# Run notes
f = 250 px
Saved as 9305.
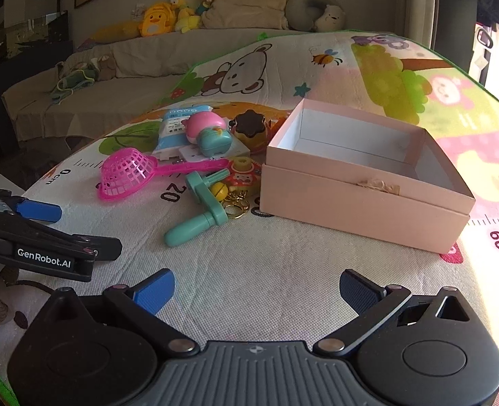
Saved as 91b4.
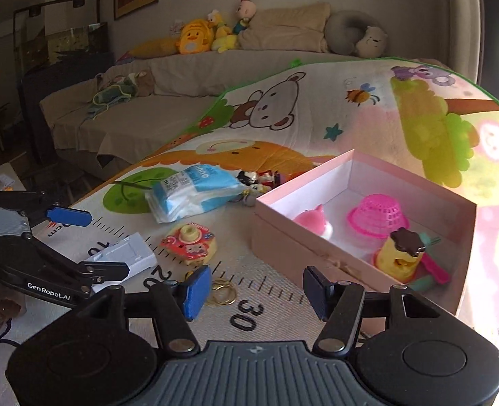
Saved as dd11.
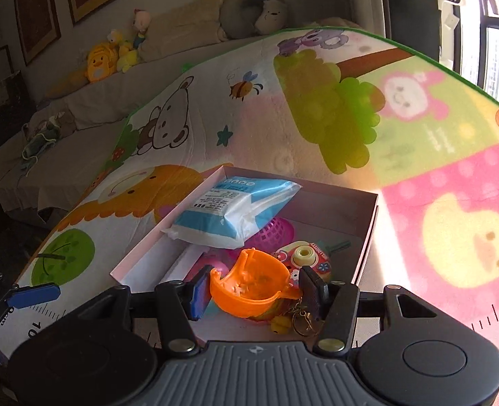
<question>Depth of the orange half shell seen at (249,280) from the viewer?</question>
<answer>13 centimeters.</answer>
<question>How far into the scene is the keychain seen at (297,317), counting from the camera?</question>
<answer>20 centimeters.</answer>
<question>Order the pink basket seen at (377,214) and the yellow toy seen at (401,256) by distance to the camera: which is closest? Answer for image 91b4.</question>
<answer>The yellow toy.</answer>
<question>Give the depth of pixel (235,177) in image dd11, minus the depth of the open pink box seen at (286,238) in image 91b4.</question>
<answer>7 centimeters.</answer>
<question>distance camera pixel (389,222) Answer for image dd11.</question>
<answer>27 centimeters.</answer>
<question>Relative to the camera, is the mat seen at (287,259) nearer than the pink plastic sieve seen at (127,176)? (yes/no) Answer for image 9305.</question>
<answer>Yes.</answer>
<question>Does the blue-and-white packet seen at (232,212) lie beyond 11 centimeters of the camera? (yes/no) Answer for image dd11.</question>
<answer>Yes.</answer>
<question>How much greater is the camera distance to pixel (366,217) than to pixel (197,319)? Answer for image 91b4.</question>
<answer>7 centimeters.</answer>
